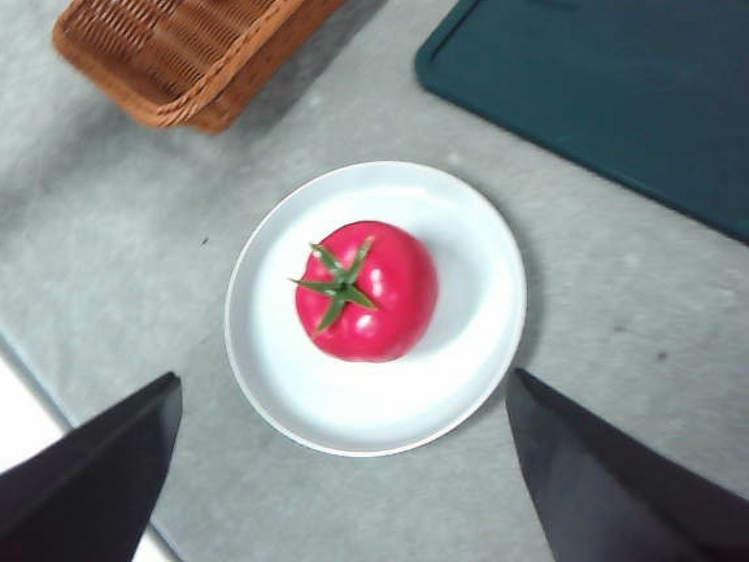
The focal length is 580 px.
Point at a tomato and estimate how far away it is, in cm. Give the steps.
Pixel: (366, 288)
Edges: (340, 358), (392, 226)
Size in the image = sqrt((392 - 340)^2 + (358 - 226)^2) = 142 px
True size: about 7.8 cm
Distance = focal length * true size / size in the image = 580 * 7.8 / 142 = 31.9 cm
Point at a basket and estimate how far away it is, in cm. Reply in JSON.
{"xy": [179, 59], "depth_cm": 50.7}
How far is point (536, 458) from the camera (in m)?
0.106
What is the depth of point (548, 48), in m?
0.398
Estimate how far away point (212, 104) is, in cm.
43.0
